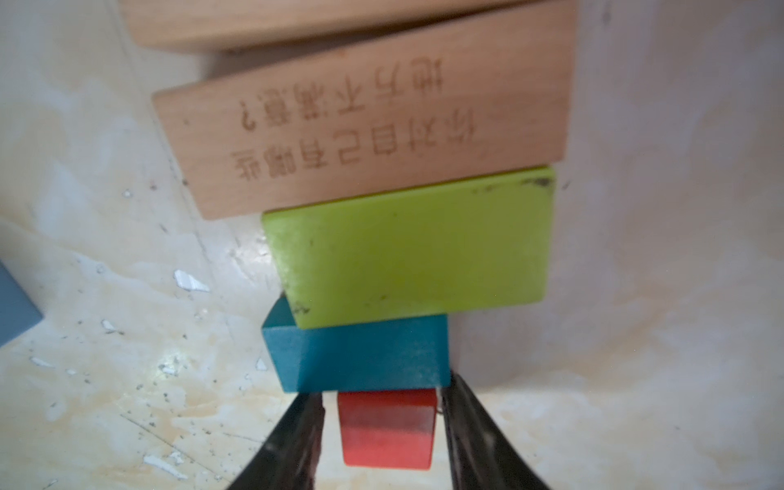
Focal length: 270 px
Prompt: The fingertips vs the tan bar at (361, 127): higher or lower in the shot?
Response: lower

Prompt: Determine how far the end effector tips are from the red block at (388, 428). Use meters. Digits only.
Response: 0.011

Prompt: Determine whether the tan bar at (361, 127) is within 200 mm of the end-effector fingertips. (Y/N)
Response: Y

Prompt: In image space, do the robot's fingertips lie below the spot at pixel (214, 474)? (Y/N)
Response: N

